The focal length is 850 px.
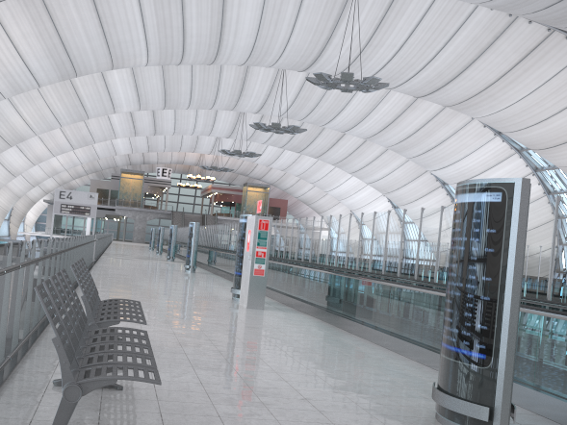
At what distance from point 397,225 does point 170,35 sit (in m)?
30.5

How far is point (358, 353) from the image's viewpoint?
35.3ft

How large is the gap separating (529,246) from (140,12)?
1356 inches

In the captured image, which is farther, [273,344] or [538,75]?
[538,75]

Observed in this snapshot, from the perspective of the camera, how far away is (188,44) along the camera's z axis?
45938 millimetres

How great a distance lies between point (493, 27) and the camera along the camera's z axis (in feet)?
144

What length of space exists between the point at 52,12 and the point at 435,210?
3108 centimetres

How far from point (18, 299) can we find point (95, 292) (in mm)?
1485

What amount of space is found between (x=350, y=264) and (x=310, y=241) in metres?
4.50

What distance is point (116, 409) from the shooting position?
5896mm

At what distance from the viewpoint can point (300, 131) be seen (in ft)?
191

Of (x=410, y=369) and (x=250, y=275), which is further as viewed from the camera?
(x=250, y=275)

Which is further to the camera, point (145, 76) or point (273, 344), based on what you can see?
point (145, 76)

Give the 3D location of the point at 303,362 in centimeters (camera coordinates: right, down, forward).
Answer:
(22, 165, 939)

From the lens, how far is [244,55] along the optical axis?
158 feet

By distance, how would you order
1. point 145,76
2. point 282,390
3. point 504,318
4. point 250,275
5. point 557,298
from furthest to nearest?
point 145,76
point 250,275
point 557,298
point 282,390
point 504,318

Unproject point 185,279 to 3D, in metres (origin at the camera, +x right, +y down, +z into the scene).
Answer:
(-2.99, 2.04, 25.92)

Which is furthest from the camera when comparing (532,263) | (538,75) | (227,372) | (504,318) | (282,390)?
(538,75)

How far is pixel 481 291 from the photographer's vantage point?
619cm

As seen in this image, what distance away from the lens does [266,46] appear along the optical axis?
154 ft

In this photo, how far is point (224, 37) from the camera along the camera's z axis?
1792 inches

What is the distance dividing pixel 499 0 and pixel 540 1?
173cm

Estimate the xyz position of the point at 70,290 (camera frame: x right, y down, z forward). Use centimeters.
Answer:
(-161, 59, 642)
